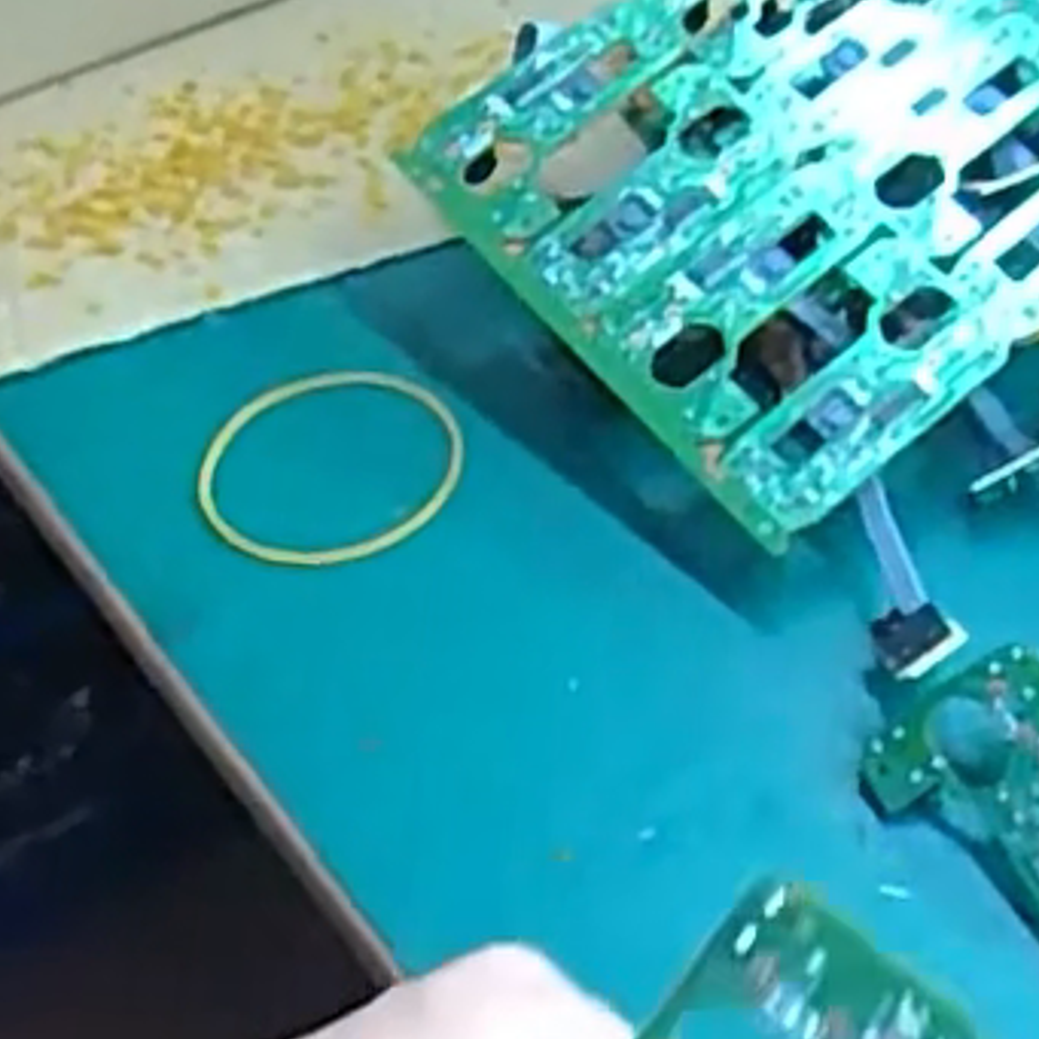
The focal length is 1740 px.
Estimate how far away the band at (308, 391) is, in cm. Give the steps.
Opposite edges: (198, 465), (465, 465)
Physical size ~ 6.0 cm
Size in pixels = 465 - 198 = 267 px
Depth = focal length * physical size / size in pixels = 1740 * 6.0 / 267 = 39.1 cm
